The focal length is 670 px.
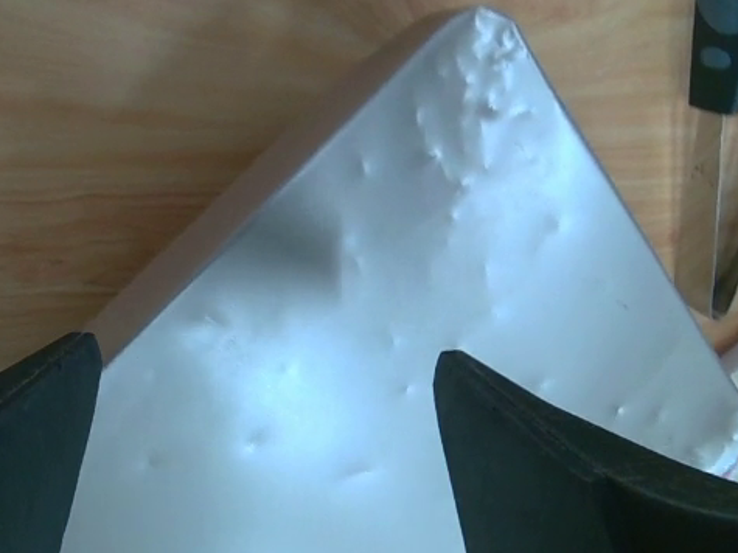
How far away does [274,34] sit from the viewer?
0.201 metres

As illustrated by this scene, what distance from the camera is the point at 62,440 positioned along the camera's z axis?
4.58 inches

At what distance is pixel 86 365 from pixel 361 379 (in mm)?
76

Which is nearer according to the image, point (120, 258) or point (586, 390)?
point (120, 258)

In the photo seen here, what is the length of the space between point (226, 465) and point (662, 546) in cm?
12.7

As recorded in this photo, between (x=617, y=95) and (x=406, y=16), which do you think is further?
(x=617, y=95)

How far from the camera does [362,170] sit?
0.534 feet

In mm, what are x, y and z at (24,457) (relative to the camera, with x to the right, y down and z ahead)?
(-53, 28, 97)

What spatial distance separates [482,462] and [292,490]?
0.084 meters

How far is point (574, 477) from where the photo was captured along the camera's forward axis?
0.276 feet

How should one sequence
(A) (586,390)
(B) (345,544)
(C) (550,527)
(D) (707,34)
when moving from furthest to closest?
(D) (707,34), (A) (586,390), (B) (345,544), (C) (550,527)

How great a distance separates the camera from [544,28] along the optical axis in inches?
9.90

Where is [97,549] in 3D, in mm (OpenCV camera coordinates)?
(-70, 70, 165)

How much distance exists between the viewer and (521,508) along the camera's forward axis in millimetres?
100

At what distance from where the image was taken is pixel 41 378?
0.344 ft

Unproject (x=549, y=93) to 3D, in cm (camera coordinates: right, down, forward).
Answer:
(4.5, -4.7, 17.9)

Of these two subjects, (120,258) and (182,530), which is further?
(120,258)

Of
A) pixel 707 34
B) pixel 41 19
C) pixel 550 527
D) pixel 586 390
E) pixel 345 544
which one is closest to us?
pixel 550 527

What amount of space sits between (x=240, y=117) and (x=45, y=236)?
0.070m

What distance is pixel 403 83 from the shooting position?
159 mm

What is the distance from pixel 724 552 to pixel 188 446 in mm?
133

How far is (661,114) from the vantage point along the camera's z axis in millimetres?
299
